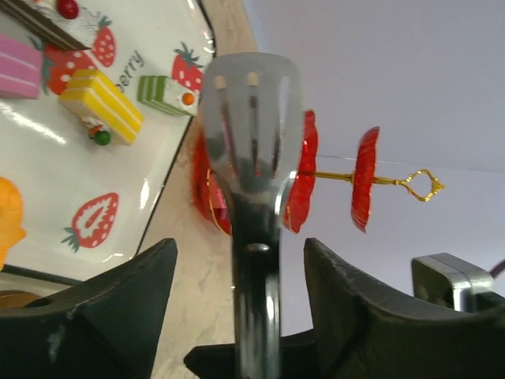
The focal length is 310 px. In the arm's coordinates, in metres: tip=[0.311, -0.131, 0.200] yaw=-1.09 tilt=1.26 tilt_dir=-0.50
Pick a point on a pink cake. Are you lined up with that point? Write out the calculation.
Pink cake: pixel (20, 59)
Going straight down, the gripper lands at: (11, 204)
Gap right in the picture ≈ 0.016 m
Gap up in the picture ≈ 0.091 m
Picture right, in the arm's axes = (cos(yaw), sin(yaw)) = (cos(-1.09), sin(-1.09)) = (0.462, -0.887)
Picture up, in the arm's axes = (-sin(yaw), cos(yaw)) = (0.887, 0.462)
Move = gap right × picture right + gap up × picture up = 0.016 × (0.462, -0.887) + 0.091 × (0.887, 0.462) = (0.088, 0.028) m
Goal = tip + move = (0.311, -0.131) + (0.088, 0.028) = (0.399, -0.103) m
Distance to move = √(0.088² + 0.028²) = 0.092 m
Lined up (within 0.02 m)? 0.092 ≥ 0.02, so no
